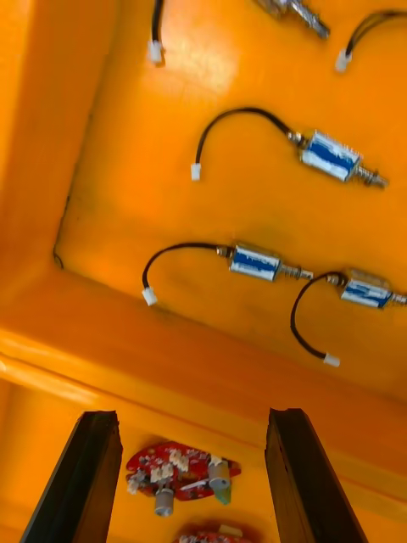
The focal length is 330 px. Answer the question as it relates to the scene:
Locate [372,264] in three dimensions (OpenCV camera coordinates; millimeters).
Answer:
(110, 1, 205)

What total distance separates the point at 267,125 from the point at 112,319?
141mm

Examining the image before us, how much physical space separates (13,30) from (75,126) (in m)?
0.059

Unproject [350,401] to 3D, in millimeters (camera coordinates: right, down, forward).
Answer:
(105, 94, 224)

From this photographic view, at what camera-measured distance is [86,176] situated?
0.196m

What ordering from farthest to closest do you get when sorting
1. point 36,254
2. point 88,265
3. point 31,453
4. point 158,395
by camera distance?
point 31,453 > point 88,265 > point 36,254 > point 158,395

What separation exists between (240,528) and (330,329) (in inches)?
9.09

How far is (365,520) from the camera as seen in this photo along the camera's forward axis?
0.268 meters

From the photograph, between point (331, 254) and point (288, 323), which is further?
point (288, 323)

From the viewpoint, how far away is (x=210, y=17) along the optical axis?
16.2cm

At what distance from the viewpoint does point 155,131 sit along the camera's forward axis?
0.184 meters

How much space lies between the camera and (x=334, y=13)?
158mm

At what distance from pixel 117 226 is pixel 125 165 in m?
0.037

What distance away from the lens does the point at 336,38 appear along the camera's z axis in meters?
0.162

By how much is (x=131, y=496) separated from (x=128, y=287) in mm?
217

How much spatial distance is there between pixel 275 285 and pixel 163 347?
0.081m

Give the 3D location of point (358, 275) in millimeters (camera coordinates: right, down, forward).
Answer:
(98, 7, 200)

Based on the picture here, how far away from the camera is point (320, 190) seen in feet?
0.623

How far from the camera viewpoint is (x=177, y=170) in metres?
0.191

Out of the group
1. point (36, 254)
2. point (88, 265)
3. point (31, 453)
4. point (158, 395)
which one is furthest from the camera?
point (31, 453)

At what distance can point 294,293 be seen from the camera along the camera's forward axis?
216mm

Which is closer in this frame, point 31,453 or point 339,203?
point 339,203
